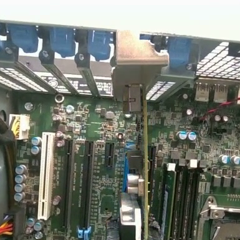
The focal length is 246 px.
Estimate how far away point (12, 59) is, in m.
0.138
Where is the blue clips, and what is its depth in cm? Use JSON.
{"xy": [64, 41], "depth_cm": 12.5}
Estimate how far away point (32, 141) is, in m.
0.242
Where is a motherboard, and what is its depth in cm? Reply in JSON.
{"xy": [88, 168], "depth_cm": 24.9}
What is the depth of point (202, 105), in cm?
24.6
